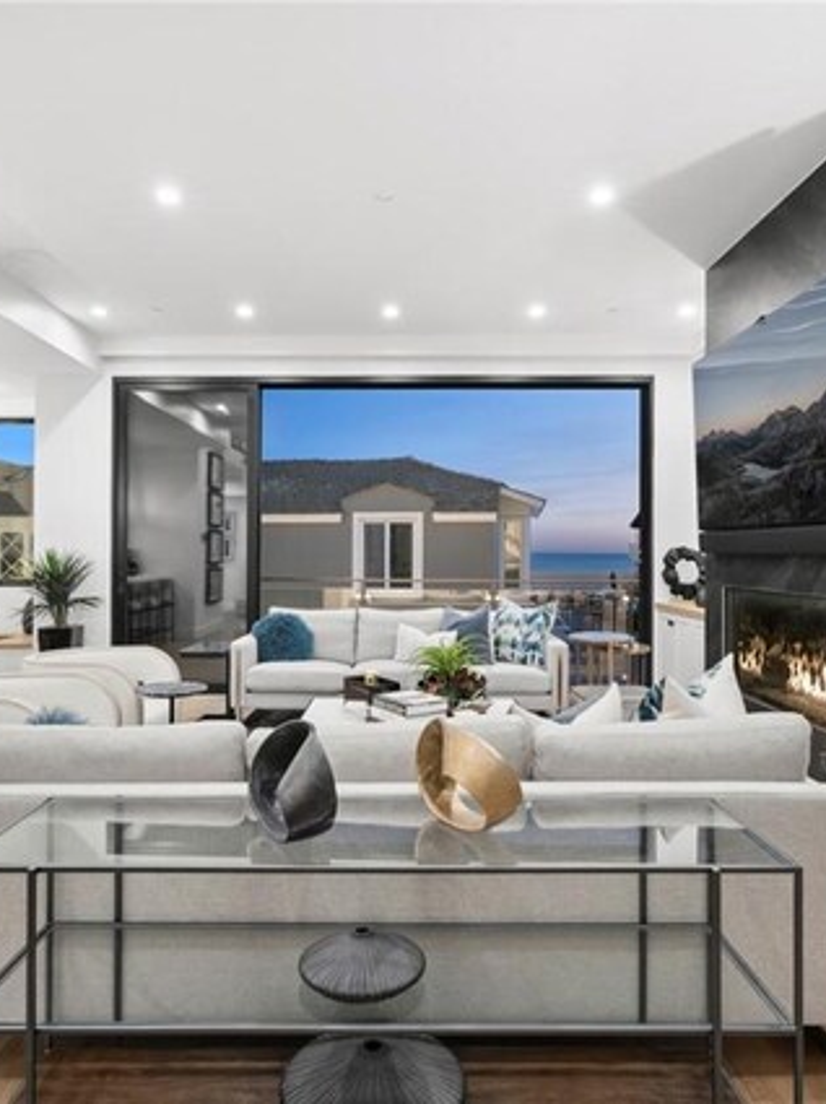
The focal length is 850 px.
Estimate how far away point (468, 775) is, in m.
1.822
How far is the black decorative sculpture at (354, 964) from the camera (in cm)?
172.1
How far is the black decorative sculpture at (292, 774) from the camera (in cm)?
174.9
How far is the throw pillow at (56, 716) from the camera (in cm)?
236.5
